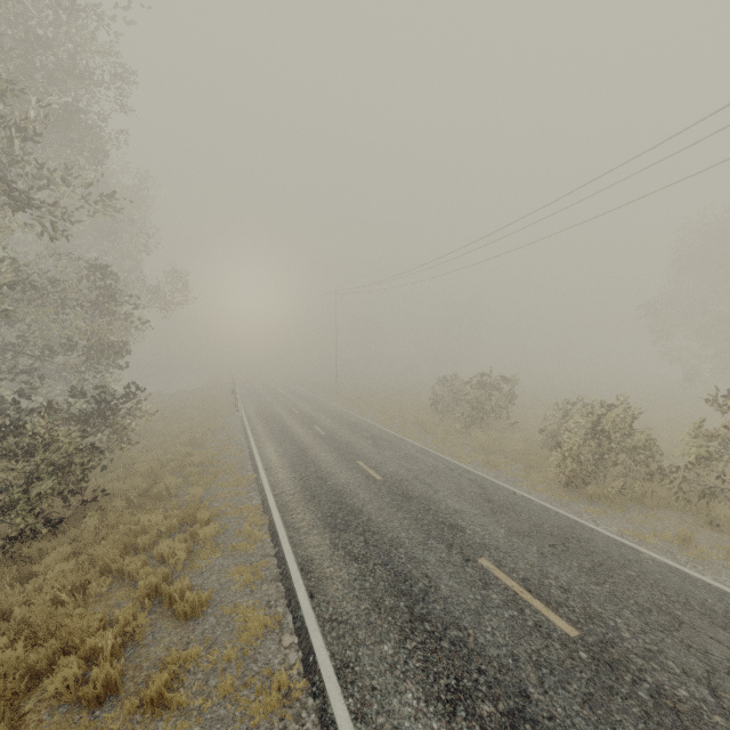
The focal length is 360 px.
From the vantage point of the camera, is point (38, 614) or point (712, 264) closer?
point (38, 614)

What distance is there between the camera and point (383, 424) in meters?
22.8

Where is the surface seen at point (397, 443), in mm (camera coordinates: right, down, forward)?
(1556, 3739, 17469)

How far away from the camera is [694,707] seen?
4.42 m

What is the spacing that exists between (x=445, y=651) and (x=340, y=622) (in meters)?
1.74

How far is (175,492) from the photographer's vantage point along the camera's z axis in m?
12.2

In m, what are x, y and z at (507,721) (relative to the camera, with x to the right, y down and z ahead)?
(1.69, 4.24, 4.34)

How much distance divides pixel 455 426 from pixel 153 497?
15520 mm

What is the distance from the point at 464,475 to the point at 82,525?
11350 millimetres

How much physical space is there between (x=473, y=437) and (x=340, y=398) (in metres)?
19.0

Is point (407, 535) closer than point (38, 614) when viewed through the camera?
No

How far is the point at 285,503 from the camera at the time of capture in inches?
428

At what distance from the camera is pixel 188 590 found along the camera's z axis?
702 centimetres

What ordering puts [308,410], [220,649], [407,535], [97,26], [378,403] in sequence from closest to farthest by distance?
[220,649], [407,535], [97,26], [308,410], [378,403]

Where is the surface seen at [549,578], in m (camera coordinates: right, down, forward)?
(3.50, 4.06, 6.93)

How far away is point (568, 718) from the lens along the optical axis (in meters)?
4.34

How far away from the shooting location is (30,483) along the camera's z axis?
9.79 meters

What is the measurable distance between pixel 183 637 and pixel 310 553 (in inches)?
109

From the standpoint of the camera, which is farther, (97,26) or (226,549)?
(97,26)

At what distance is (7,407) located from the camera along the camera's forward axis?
1152cm

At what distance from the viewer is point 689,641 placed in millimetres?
5418

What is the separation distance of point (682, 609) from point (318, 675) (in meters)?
6.06

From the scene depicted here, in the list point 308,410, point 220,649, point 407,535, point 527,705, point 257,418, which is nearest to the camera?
point 527,705
